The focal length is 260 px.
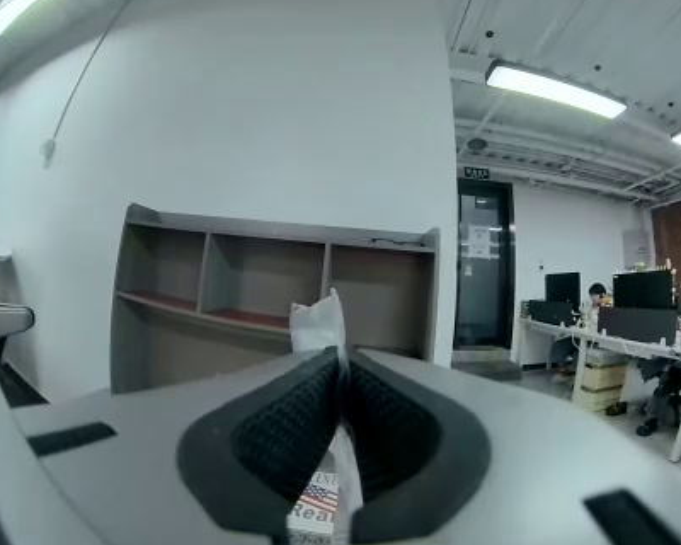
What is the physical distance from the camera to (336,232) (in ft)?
2.306

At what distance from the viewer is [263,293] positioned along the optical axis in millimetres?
725

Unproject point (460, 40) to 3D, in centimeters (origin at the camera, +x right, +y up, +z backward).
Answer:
(88.8, 164.9, -127.9)

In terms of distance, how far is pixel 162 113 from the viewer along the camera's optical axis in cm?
76.5

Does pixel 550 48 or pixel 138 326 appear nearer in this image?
pixel 138 326

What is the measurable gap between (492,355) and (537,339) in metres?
0.754

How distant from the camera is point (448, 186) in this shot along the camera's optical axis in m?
0.698

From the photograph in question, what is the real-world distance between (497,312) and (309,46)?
156.16 inches

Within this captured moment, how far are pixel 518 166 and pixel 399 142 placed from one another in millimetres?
3429

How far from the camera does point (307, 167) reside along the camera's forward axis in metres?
0.725

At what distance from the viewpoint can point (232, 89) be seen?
2.452 ft

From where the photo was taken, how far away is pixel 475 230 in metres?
3.501

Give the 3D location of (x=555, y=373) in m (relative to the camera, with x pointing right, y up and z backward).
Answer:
(3.026, -1.574, -2.984)

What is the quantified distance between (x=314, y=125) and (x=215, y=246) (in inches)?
18.91

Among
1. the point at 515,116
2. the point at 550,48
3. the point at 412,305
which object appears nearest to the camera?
the point at 412,305

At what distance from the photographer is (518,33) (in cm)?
109.0

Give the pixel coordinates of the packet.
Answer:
(317, 317)

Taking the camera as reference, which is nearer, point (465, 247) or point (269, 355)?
point (269, 355)
